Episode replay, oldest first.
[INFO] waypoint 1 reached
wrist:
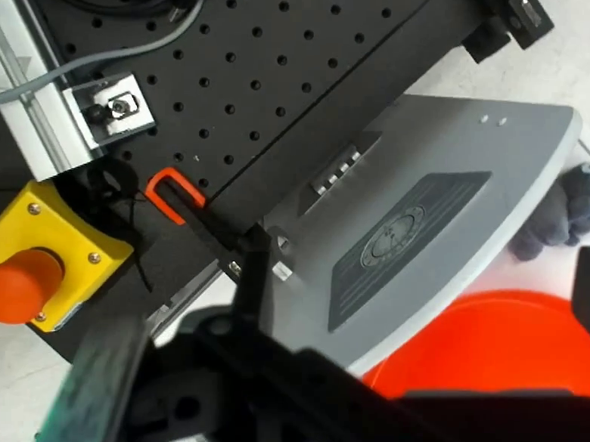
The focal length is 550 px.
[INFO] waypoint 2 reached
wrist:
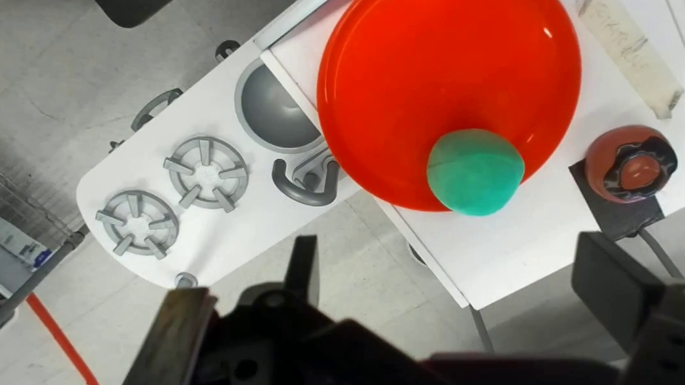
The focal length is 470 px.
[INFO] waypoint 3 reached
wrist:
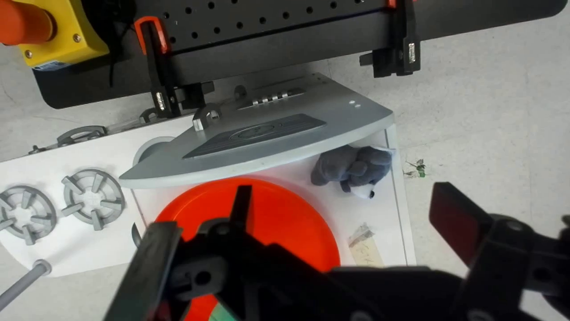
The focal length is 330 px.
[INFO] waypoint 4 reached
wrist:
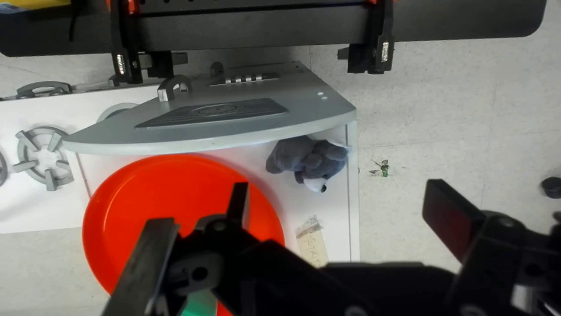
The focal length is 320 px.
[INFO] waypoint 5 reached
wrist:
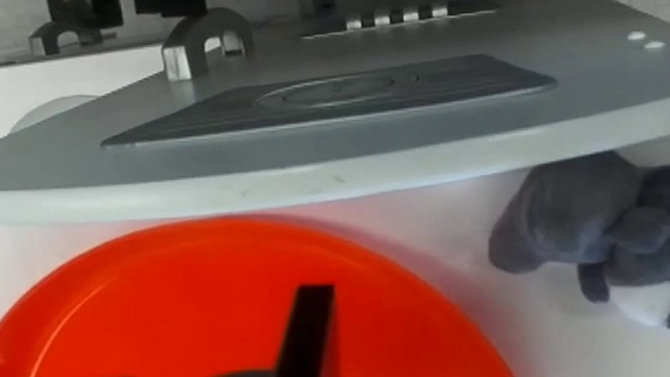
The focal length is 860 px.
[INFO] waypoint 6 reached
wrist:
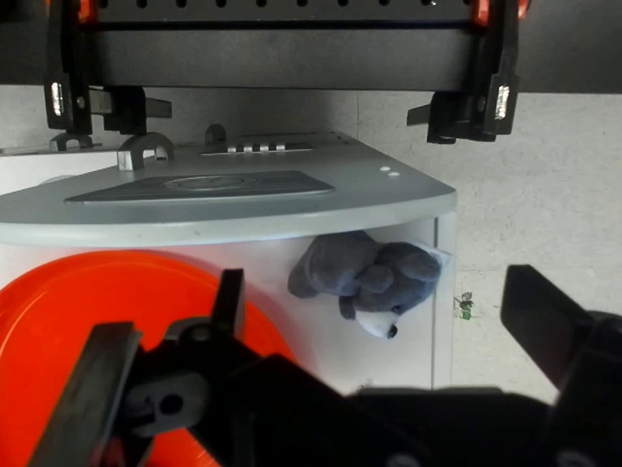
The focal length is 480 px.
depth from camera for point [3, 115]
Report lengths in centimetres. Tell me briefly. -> About 102.0 centimetres from the camera.
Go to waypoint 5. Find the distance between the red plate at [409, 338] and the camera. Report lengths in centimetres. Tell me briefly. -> 25.1 centimetres from the camera.
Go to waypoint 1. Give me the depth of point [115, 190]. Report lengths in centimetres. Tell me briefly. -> Looks like 41.8 centimetres.
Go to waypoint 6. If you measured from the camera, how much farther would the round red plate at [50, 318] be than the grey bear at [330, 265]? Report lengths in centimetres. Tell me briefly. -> Estimated 4.7 centimetres.
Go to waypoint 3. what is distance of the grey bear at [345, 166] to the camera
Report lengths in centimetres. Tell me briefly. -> Maybe 25.4 centimetres.
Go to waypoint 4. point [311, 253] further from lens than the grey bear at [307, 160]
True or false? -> true
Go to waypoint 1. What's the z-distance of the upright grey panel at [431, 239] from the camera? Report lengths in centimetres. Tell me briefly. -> Roughly 32.0 centimetres from the viewpoint.
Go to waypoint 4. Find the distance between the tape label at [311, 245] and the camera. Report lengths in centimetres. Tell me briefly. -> Around 31.2 centimetres.
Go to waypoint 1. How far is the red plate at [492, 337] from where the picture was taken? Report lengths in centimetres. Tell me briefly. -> It's 33.1 centimetres away.
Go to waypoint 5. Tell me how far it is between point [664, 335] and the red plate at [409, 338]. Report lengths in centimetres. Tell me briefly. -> Straight line: 7.6 centimetres.
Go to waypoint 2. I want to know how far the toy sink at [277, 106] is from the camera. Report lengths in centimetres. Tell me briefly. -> Around 78.3 centimetres.
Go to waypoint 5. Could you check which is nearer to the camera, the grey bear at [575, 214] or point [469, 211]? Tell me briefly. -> The grey bear at [575, 214], by the look of it.
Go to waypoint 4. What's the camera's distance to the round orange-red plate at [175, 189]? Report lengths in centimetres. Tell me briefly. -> Approximately 28.9 centimetres.
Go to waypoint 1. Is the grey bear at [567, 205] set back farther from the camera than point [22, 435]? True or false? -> false
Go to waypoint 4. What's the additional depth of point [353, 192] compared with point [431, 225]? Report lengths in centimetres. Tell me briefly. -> Roughly 13.6 centimetres.
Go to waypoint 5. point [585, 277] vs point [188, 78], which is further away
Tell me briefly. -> Point [188, 78] is the more distant one.
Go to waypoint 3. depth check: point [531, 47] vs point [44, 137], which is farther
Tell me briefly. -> Point [44, 137] is the more distant one.
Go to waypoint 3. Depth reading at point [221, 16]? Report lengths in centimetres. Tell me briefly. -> Around 35.3 centimetres.
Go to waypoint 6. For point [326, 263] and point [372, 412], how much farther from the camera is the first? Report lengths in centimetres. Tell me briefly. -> Roughly 10.8 centimetres farther from the camera.
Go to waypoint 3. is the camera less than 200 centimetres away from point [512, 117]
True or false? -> true
